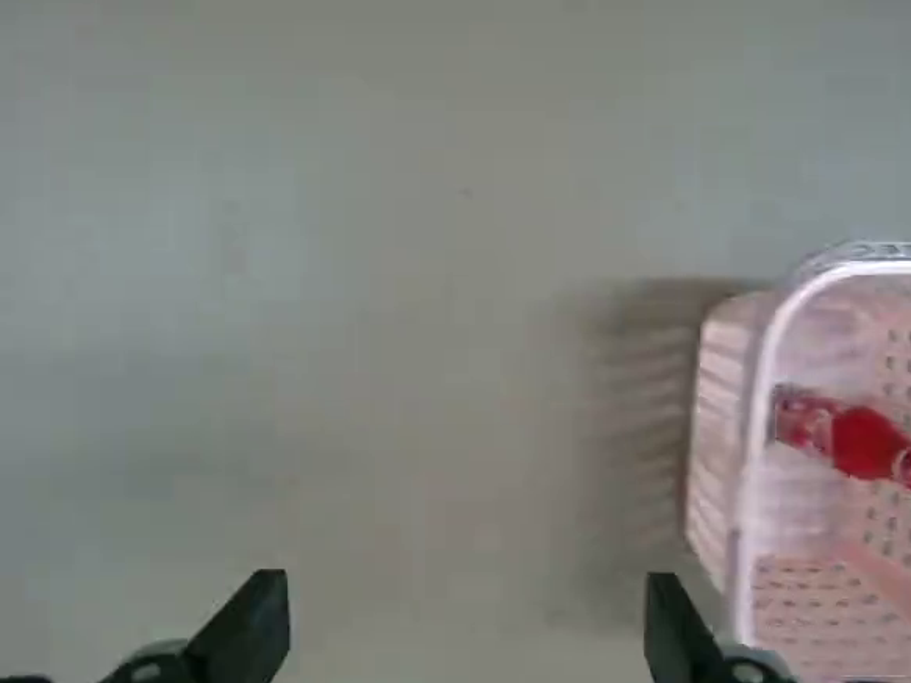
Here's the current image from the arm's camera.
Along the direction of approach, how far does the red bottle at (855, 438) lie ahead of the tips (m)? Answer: about 0.245 meters
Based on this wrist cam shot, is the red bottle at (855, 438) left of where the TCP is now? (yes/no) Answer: no
